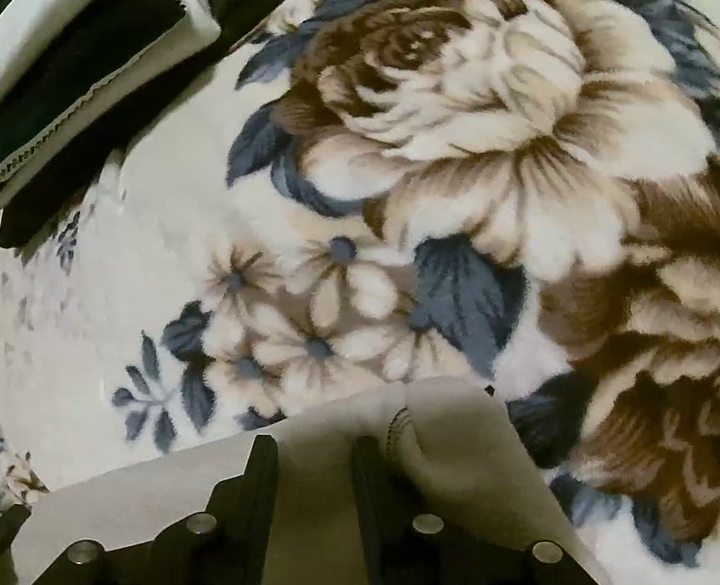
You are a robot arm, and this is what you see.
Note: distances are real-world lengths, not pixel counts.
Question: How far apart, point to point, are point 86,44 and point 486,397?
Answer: roughly 11.1 inches

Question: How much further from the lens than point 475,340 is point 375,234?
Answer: Roughly 0.8 inches farther from the camera.

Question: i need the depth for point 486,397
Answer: It's roughly 4.8 inches from the lens.

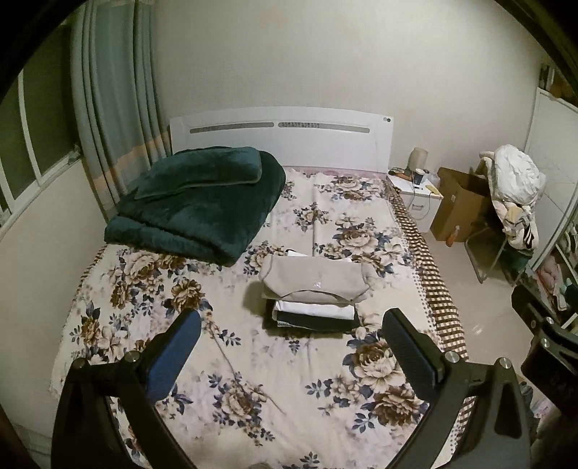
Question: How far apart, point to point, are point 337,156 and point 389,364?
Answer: roughly 54.1 inches

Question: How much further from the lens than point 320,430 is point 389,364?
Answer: Roughly 5.0 inches farther from the camera.

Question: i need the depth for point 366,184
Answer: It's roughly 53.1 inches from the lens.

